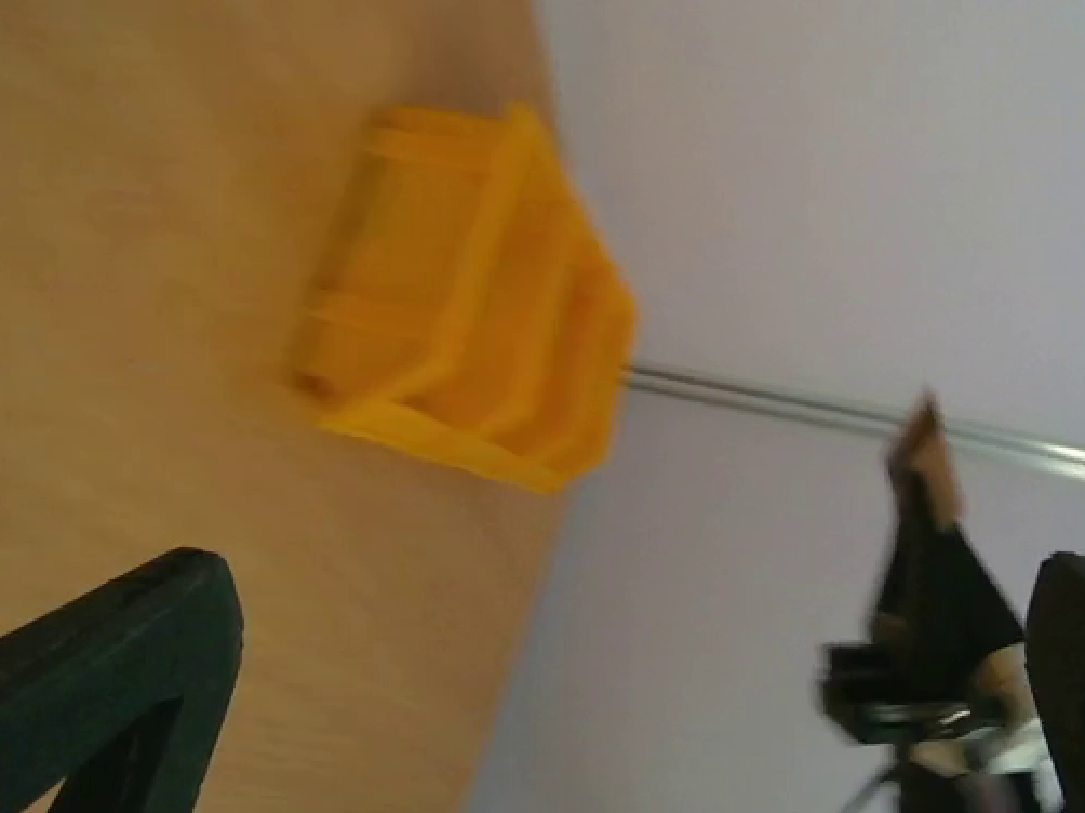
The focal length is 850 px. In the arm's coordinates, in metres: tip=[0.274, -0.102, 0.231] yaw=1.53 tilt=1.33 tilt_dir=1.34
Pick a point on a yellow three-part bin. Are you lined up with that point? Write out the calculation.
Yellow three-part bin: at (506, 290)
Spot straight below the gripper: left of the picture
Offset right in the picture ≈ 0.324 m
Offset up in the picture ≈ -0.213 m
Picture right, in the arm's axes = (cos(yaw), sin(yaw)) = (cos(1.53), sin(1.53)) = (0.041, 0.999)
Picture up, in the arm's axes = (-sin(yaw), cos(yaw)) = (-0.999, 0.041)
Move = offset right * picture right + offset up * picture up = 0.324 * (0.041, 0.999) + (-0.213) * (-0.999, 0.041) = (0.226, 0.315) m
Target = tip + move = (0.274, -0.102) + (0.226, 0.315) = (0.500, 0.213) m
Distance to move = sqrt(0.226^2 + 0.315^2) = 0.388 m
Lined up (within 0.02 m)? 0.388 >= 0.02, so no
